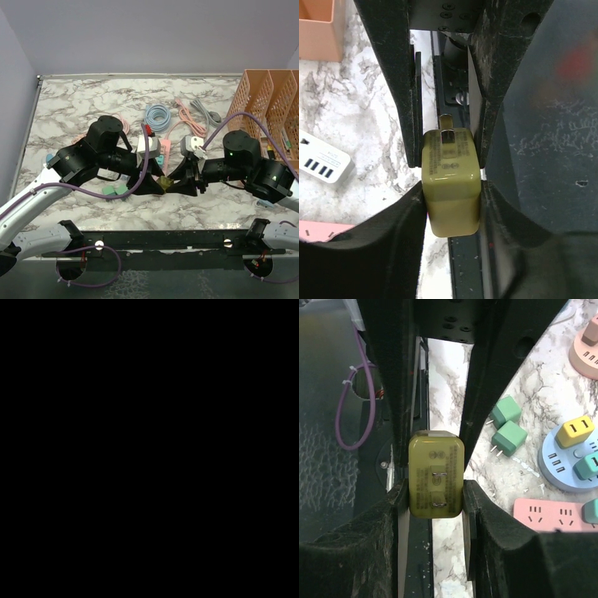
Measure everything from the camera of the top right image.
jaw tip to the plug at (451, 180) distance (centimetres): 3.0
